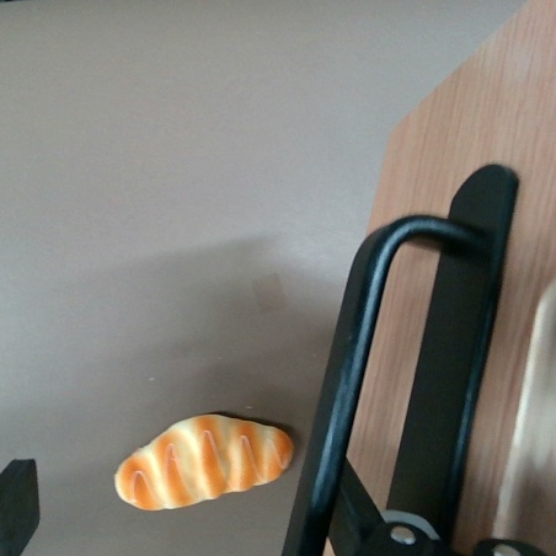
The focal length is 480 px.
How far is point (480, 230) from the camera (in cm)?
14.5
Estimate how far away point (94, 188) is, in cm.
38.7
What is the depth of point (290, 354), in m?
0.389
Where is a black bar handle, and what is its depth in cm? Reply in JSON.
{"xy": [354, 369], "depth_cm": 12.0}
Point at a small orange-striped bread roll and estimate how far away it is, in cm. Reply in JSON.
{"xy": [204, 460], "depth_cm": 34.3}
